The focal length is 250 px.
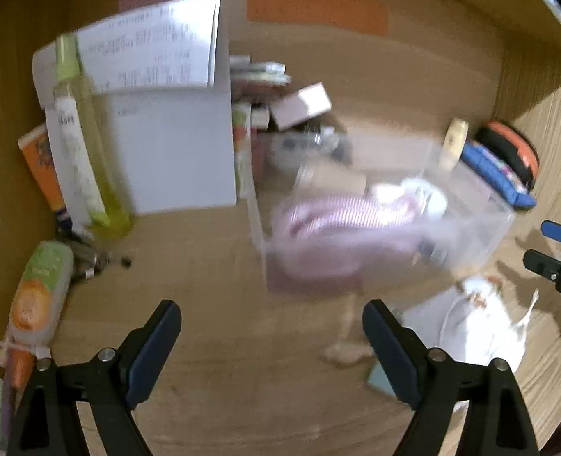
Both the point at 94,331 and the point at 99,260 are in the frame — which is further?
the point at 99,260

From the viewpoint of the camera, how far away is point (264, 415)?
123 millimetres

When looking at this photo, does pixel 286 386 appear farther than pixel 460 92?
No

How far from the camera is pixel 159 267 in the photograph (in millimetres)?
206

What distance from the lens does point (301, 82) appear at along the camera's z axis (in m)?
0.316

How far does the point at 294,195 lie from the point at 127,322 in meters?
0.182

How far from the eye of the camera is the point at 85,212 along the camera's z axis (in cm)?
21.1

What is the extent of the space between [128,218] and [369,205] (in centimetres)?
24.1

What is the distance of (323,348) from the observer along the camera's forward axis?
161 mm

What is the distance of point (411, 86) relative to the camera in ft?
1.096

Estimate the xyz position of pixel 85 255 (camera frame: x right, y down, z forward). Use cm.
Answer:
(-19.2, 2.6, 19.5)

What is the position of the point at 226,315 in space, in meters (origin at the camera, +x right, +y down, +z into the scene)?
(-0.040, 0.065, 0.178)

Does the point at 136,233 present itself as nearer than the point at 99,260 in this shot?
No

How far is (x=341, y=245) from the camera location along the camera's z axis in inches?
5.76

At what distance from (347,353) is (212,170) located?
21.1 centimetres

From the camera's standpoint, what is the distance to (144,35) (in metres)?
0.125

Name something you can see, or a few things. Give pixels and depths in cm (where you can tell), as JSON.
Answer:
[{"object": "tall yellow-green bottle", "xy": [84, 149], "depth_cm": 16.2}, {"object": "clear plastic bin", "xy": [474, 239]}, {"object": "brown cup", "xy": [334, 179], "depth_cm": 22.4}, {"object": "white bag", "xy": [482, 330]}]

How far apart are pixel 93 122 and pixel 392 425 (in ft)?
1.096
